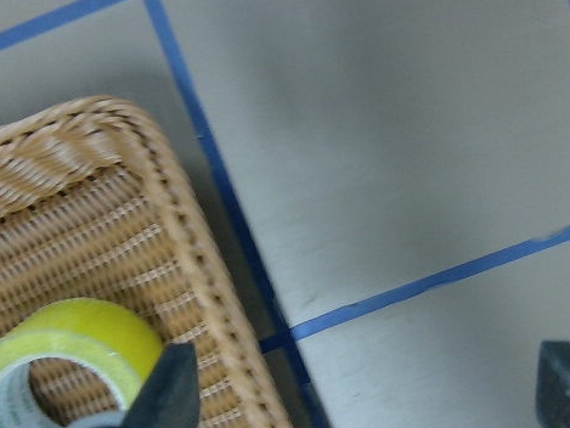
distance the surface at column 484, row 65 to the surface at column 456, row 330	17.3 cm.
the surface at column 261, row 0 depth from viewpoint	33.8 cm.
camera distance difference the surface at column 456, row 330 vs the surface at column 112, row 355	5.3 cm.
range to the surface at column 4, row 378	34.5 cm.
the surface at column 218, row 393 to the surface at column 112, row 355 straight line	8.3 cm.
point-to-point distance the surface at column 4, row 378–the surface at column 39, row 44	19.8 cm.
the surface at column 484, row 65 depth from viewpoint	34.0 cm.
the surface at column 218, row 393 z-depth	37.4 cm.
